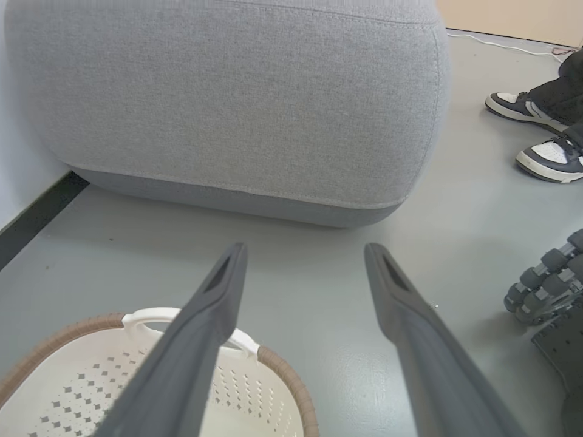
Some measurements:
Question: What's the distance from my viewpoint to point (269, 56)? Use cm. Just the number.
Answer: 28.4

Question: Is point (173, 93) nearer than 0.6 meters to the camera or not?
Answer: yes

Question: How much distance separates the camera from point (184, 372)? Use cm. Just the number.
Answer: 6.2

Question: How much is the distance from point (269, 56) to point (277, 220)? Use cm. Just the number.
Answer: 28.7

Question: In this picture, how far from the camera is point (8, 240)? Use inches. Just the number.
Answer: 18.0

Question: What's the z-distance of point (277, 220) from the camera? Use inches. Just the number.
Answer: 20.5

